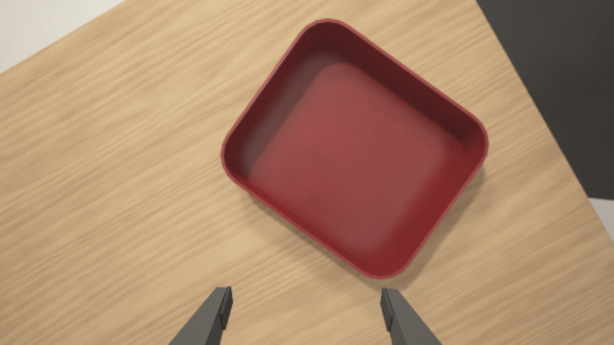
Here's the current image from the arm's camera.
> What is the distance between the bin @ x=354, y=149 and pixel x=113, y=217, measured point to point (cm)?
32.1 centimeters.
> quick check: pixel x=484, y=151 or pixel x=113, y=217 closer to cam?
Pixel x=484, y=151.
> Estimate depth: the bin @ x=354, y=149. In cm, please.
39.4 centimeters.
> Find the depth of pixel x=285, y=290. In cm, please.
40.0 centimeters.
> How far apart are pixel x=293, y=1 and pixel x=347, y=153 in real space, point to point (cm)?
20.6 centimeters.
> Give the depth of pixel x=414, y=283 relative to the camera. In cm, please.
39.9 centimeters.
